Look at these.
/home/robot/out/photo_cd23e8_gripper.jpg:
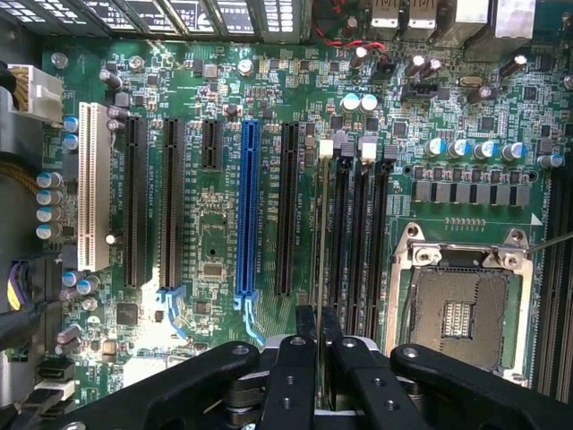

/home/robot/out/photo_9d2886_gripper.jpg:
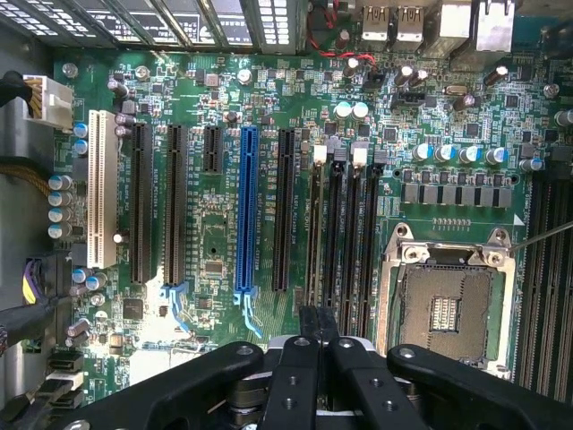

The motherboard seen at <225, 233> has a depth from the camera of 7.9 inches.
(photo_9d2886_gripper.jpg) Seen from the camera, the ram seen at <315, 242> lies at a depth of 7.8 inches.
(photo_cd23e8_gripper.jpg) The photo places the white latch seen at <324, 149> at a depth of 6.6 inches.
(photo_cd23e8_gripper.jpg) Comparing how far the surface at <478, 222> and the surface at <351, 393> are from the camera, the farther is the surface at <478, 222>.
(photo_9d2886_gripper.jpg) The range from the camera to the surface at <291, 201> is 7.7 inches.
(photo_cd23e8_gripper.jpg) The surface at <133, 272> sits 7.2 inches from the camera.
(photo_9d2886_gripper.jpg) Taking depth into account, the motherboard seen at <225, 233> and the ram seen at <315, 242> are 2.0 inches apart.
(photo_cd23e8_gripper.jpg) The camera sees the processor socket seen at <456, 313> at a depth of 7.4 inches.
